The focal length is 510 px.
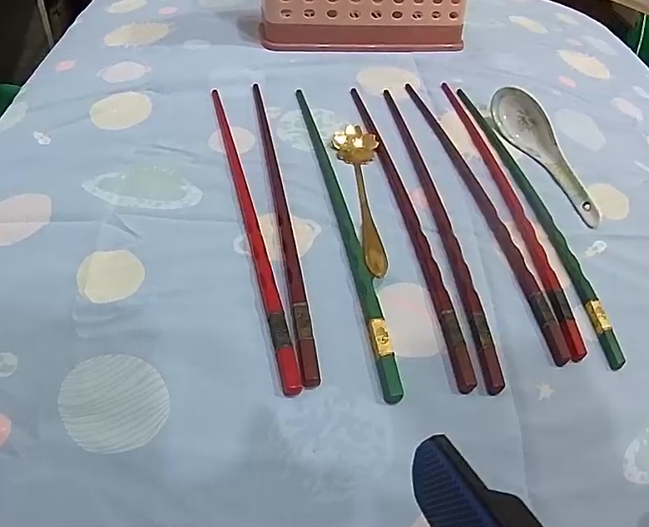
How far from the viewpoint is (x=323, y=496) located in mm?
183

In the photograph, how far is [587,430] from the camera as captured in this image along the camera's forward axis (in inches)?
8.28

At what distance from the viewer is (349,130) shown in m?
0.32

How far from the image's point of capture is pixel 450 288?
0.26 meters

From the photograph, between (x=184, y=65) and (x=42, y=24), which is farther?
(x=42, y=24)

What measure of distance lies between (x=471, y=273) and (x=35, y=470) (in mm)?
228

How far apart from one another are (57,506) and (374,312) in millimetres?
161

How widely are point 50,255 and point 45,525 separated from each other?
145 millimetres

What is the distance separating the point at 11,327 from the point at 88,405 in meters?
0.06

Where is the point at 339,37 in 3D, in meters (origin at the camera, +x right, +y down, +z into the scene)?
(0.020, -0.192, 0.410)

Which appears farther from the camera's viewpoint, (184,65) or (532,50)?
(532,50)

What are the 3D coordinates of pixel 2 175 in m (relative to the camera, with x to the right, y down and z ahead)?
(-0.208, -0.062, 0.285)

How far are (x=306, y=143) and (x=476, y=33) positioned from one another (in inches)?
10.87

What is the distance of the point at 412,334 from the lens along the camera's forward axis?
0.774 feet

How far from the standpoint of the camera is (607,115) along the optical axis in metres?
0.40

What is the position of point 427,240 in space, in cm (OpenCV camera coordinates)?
(5.6, -1.3, 27.4)

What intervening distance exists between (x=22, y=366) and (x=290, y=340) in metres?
0.12

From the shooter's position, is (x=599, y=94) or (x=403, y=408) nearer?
(x=403, y=408)

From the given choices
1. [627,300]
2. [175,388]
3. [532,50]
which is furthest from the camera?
[532,50]

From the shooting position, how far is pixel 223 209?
27.7 cm

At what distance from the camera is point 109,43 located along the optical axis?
41.3 centimetres

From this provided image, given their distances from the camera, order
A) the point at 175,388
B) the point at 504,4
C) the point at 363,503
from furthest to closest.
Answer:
1. the point at 504,4
2. the point at 175,388
3. the point at 363,503

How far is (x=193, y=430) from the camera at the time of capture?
0.19 m
